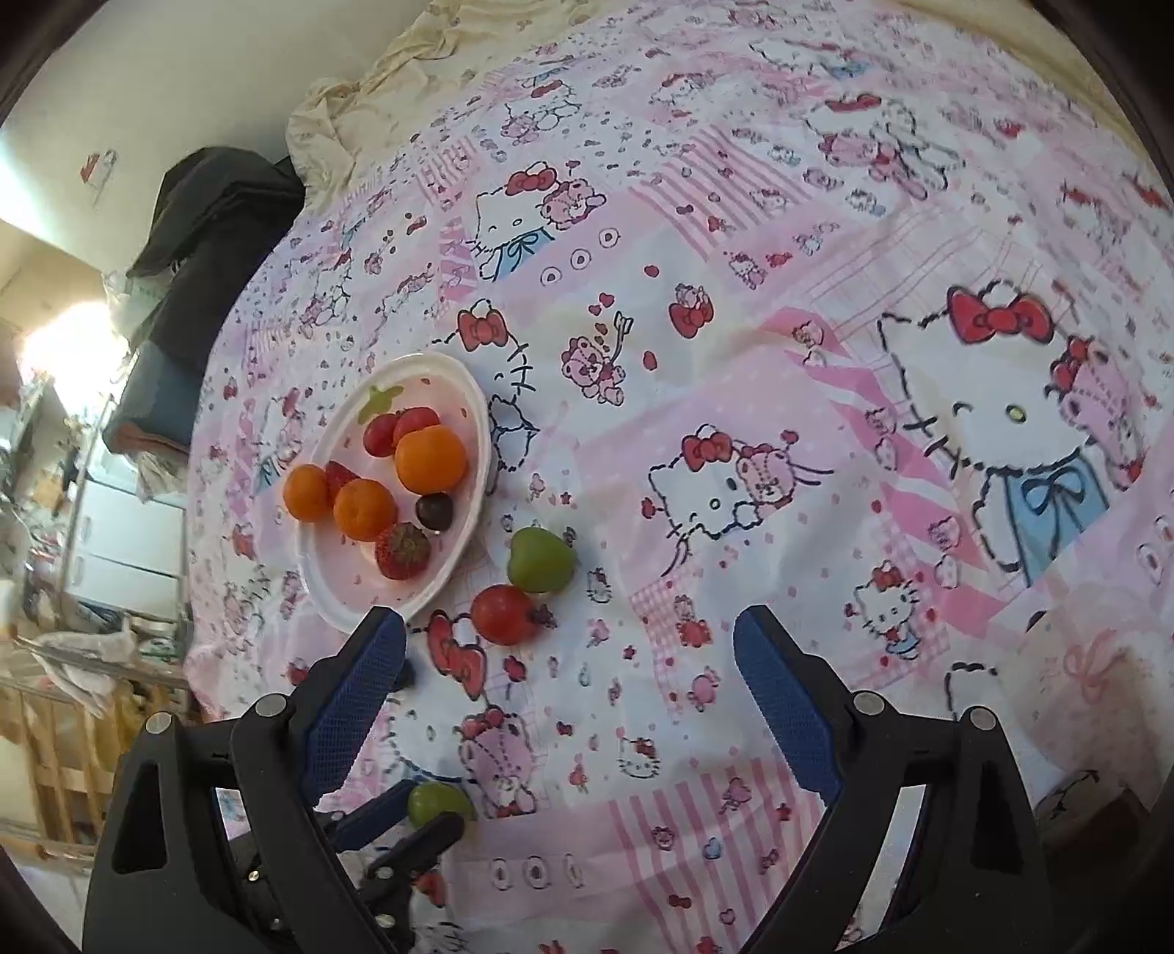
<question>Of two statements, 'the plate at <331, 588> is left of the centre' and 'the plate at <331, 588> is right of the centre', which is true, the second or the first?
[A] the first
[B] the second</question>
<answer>A</answer>
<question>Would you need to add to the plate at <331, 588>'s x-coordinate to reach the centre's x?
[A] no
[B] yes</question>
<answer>B</answer>
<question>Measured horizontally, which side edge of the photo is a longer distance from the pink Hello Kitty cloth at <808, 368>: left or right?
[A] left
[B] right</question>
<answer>A</answer>
